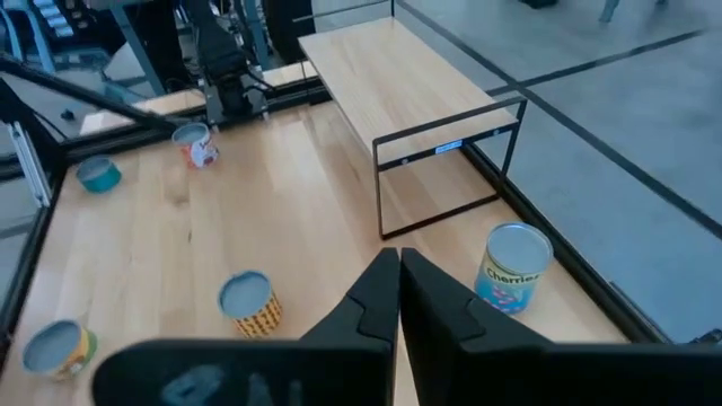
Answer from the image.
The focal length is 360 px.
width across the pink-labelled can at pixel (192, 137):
6 cm
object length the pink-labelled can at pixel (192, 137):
8 cm
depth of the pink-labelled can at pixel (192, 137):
66 cm
